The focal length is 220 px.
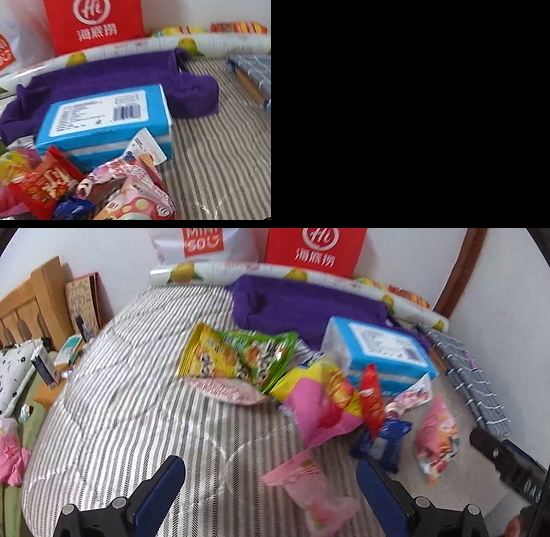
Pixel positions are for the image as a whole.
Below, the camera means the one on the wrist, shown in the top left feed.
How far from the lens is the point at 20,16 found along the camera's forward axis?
46.5 centimetres

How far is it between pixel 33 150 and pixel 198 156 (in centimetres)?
20.6

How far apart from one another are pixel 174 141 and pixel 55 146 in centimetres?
14.8

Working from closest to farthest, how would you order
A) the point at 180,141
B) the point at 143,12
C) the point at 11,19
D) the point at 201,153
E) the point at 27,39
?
the point at 201,153 → the point at 180,141 → the point at 11,19 → the point at 27,39 → the point at 143,12

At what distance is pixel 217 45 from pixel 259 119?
9.78 inches

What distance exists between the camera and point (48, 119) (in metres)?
0.273

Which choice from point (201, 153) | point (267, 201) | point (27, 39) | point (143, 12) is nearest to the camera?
point (267, 201)

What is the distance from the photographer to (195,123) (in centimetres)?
31.1

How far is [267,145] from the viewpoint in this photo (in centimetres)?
25.3

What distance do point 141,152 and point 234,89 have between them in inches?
9.74

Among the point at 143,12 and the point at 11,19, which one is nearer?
the point at 11,19

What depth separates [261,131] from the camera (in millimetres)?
277

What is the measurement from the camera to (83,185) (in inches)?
8.49

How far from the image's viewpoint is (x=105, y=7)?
0.483 m

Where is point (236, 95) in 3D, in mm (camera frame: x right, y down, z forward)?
(174, -31, 363)

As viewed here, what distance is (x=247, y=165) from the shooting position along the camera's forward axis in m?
0.229

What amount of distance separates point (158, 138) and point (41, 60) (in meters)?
0.446

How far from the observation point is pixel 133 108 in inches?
10.01

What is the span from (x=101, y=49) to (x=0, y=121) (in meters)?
0.264

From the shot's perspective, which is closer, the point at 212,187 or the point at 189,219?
the point at 189,219

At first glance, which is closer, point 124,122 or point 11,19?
point 124,122

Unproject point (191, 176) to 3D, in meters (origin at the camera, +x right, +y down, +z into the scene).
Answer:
(0.061, 0.072, 0.231)

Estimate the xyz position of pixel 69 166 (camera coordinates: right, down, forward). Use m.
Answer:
(-0.074, 0.059, 0.230)
